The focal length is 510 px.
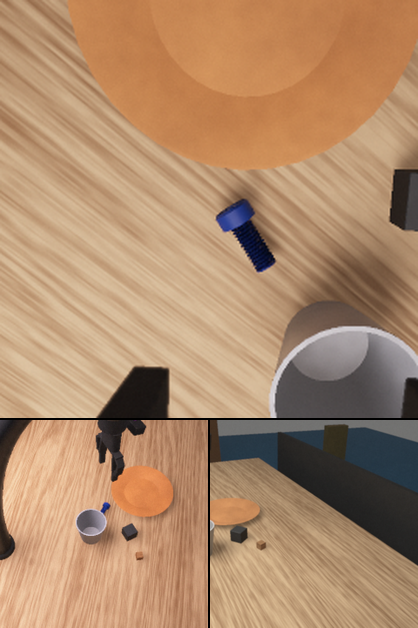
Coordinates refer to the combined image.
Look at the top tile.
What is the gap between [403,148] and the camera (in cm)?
33.2

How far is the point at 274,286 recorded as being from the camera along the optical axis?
0.352m

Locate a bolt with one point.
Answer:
[246, 234]

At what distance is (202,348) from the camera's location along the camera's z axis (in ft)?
1.189

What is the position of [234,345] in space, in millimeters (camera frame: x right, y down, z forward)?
(19, 100, 360)

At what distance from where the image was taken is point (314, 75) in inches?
12.81

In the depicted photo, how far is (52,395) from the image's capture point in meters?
0.377

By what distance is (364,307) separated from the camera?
1.143 feet

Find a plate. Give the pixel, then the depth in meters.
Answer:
(246, 12), 0.325 meters

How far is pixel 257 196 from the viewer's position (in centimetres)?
34.4

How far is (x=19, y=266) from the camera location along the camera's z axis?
0.364 meters

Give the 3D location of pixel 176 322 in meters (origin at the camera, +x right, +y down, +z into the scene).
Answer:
(-0.023, 0.082, 0.361)

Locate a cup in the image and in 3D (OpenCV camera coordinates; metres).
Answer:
(341,389), at (0.095, 0.128, 0.342)
